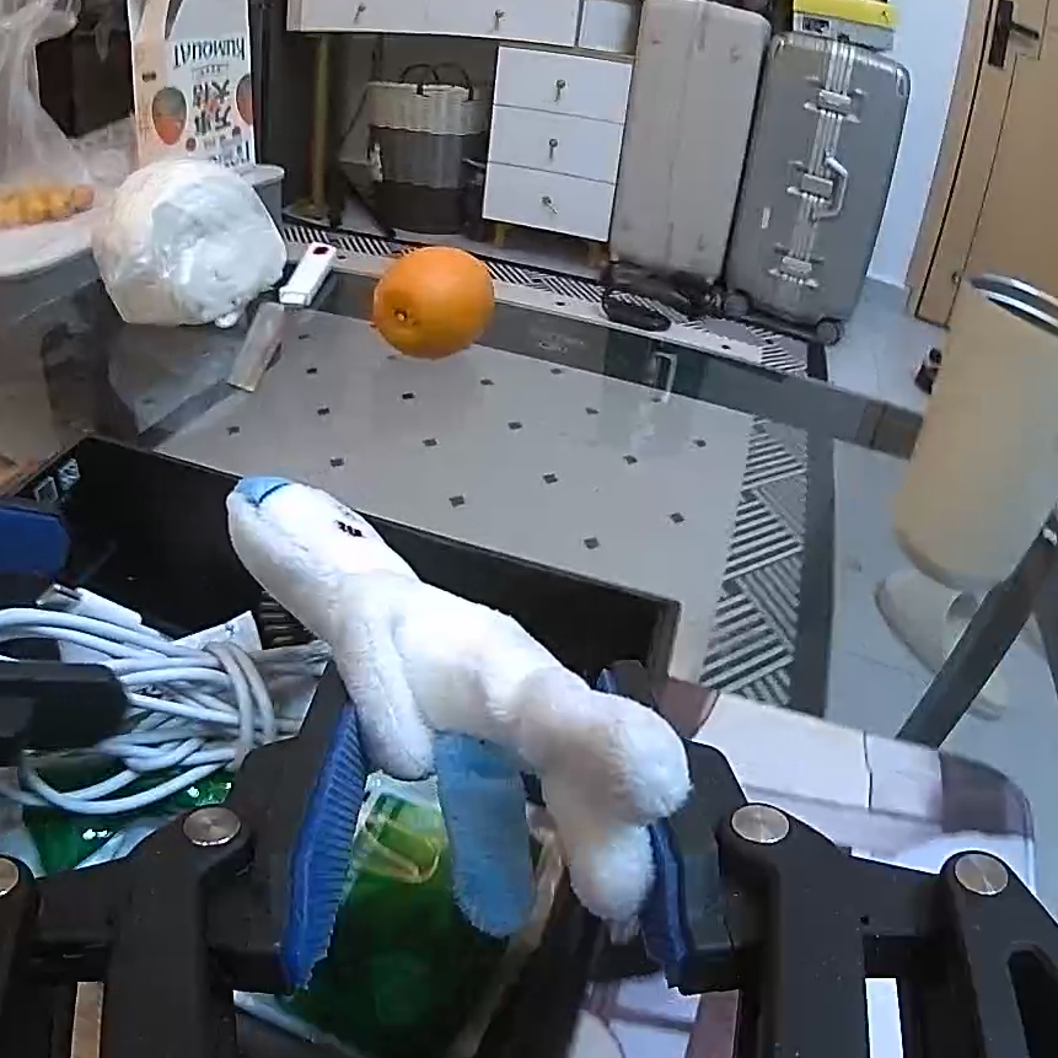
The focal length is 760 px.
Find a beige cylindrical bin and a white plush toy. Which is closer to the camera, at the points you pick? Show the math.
Beige cylindrical bin: pixel (1005, 435), depth: about 24.8 cm
White plush toy: pixel (452, 632), depth: about 10.5 cm
Comparison: 10.5 < 24.8
Closer: white plush toy
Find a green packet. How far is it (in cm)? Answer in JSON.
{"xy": [391, 951], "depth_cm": 13.5}
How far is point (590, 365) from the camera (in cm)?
44.2
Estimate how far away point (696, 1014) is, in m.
0.15
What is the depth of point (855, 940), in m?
0.06
